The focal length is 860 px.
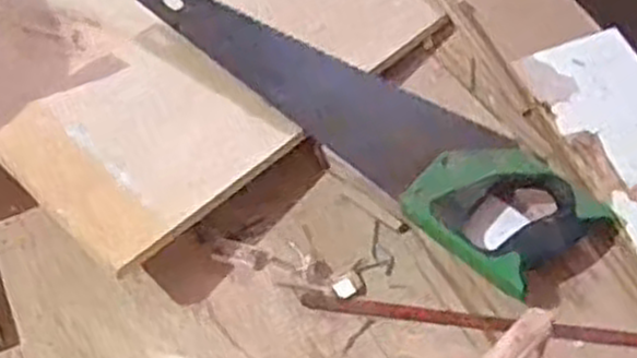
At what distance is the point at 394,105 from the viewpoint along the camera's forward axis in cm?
76.1

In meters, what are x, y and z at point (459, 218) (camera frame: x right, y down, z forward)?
(0.115, 0.033, 0.709)

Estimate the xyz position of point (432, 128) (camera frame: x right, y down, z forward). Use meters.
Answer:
(0.099, -0.044, 0.756)

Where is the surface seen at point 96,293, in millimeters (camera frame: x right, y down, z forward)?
(-183, 94, 701)

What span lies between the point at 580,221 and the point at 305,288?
0.237 metres

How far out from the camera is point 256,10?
826 mm

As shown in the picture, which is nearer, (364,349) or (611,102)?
(364,349)

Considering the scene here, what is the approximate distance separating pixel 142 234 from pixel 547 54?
0.422m

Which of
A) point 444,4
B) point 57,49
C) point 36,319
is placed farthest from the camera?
point 444,4

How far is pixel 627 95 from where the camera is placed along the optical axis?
2.657ft

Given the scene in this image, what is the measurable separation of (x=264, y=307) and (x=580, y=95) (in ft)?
1.161

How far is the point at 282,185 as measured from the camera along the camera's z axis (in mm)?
757

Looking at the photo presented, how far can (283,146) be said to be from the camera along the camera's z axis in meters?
0.728

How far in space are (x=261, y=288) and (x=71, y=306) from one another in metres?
0.156

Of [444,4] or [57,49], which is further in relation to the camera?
[444,4]

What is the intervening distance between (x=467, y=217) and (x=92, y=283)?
12.40 inches

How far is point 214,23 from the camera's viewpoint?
0.783 meters

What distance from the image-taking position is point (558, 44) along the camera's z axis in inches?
33.24

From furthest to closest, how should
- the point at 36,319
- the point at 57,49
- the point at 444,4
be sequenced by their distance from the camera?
1. the point at 444,4
2. the point at 57,49
3. the point at 36,319

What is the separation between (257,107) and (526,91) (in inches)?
10.07

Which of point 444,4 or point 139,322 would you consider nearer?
point 139,322

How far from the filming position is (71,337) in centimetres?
68.1

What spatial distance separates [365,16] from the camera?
0.836 m
